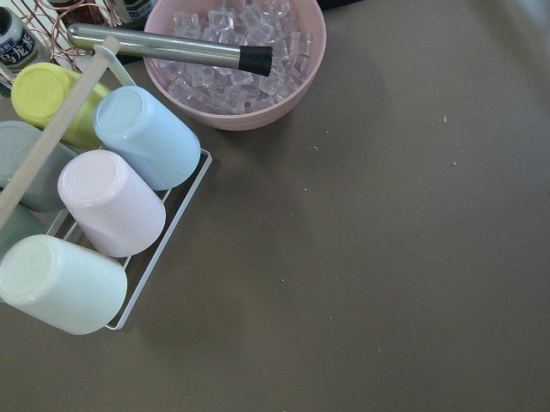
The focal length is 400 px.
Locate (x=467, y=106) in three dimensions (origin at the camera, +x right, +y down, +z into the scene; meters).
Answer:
(0.239, -0.127, 0.498)

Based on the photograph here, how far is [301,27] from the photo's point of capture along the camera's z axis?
470 mm

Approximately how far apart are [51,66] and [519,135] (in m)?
0.51

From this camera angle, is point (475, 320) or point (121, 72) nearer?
point (121, 72)

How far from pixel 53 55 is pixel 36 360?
1.274ft

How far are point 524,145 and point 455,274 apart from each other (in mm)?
184

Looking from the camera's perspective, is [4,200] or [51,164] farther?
[51,164]

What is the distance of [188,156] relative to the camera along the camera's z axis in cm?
38.5

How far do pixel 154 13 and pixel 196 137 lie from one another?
0.521 feet

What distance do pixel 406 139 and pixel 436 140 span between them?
37 mm

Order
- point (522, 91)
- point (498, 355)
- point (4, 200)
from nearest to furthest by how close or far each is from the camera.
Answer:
point (4, 200)
point (498, 355)
point (522, 91)

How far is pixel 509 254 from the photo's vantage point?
1.463 ft

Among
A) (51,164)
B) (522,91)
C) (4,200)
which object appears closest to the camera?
(4,200)

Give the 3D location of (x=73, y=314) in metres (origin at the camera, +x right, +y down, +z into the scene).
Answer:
(-0.164, 0.087, 0.325)

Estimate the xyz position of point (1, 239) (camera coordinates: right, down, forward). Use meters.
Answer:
(-0.225, 0.026, 0.326)

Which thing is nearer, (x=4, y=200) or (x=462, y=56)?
(x=4, y=200)

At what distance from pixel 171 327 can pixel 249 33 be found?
34.7 centimetres

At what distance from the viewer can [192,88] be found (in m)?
0.45

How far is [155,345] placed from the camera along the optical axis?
435mm

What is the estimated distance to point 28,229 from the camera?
367mm

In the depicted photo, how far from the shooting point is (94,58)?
330mm

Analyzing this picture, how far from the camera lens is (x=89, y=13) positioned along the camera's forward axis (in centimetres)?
55.5

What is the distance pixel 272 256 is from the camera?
0.46m
